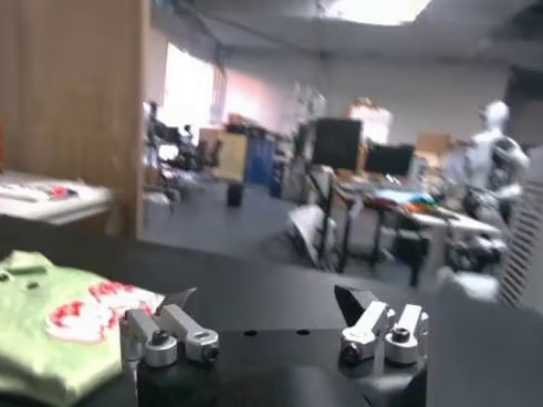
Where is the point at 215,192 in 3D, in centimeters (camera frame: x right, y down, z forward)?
(-101.5, -18.5, 643.7)

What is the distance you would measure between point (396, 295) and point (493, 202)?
2155 millimetres

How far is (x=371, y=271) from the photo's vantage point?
334.7 cm

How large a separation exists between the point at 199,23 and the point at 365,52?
3.209 meters

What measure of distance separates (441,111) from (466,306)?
7.291 m

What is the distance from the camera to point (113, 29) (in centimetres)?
147.1

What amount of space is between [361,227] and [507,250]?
8.977 feet

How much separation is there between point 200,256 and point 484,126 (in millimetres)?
2643

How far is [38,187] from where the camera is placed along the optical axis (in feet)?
3.736

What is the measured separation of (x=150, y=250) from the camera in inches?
29.24

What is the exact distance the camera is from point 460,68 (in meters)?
6.960

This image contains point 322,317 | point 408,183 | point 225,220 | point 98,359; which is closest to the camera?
point 98,359

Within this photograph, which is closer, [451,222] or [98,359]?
[98,359]

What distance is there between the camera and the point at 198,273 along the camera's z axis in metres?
0.662

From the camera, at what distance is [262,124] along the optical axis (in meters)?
7.360

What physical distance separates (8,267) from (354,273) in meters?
2.981

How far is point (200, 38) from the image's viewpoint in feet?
22.751

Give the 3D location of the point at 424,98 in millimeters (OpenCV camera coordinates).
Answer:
(2888, -1984, 7090)

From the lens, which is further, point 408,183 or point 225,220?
point 225,220

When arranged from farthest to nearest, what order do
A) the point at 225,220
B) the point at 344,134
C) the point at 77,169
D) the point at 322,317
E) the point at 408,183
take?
the point at 225,220 → the point at 408,183 → the point at 344,134 → the point at 77,169 → the point at 322,317

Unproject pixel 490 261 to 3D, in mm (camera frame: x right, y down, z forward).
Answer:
(890, 237, 1522)

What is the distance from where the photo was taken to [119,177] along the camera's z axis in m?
1.619

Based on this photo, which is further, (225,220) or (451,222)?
(225,220)
